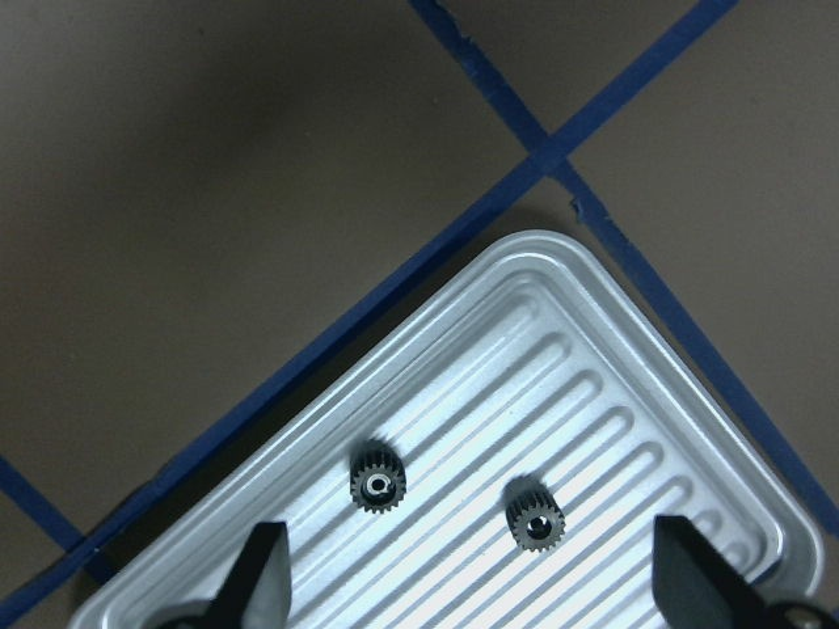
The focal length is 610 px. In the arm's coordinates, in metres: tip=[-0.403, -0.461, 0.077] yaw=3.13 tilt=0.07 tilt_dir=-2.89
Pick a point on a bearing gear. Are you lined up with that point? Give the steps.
Bearing gear: at (376, 471)
Spot straight below the gripper: (438, 439)
Gap right in the picture ≈ -0.025 m
Gap up in the picture ≈ -0.008 m
Picture right, in the arm's axes = (cos(yaw), sin(yaw)) = (cos(3.13), sin(3.13)) = (-1.000, 0.012)
Picture up, in the arm's axes = (-sin(yaw), cos(yaw)) = (-0.012, -1.000)
Move = gap right × picture right + gap up × picture up = -0.025 × (-1.000, 0.012) + (-0.008) × (-0.012, -1.000) = (0.025, 0.008) m
Target = tip + move = (-0.403, -0.461) + (0.025, 0.008) = (-0.378, -0.453) m
Distance to move = √(0.025² + 0.008²) = 0.026 m
Lined up (within 0.02 m)? 0.026 ≥ 0.02, so no
